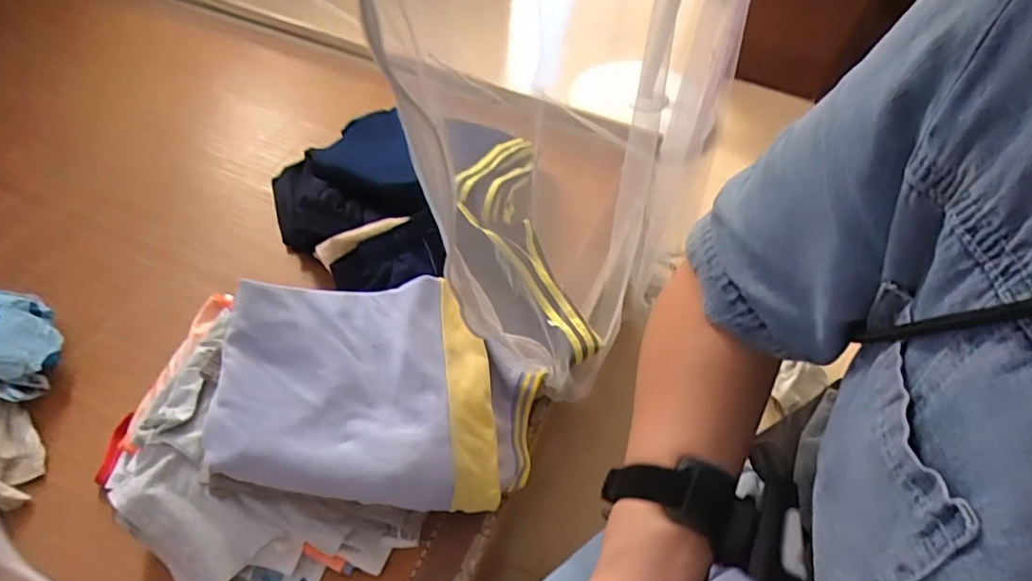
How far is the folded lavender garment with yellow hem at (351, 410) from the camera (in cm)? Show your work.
Endpoints: (205, 417), (495, 417)
True size ≈ 28.7 cm
Size in the image = 495 − 205 = 290 px
Focal length ≈ 550 px
Distance from the camera = focal length × true size ÷ size in the image = 550 × 28.7 ÷ 290 = 54.4 cm
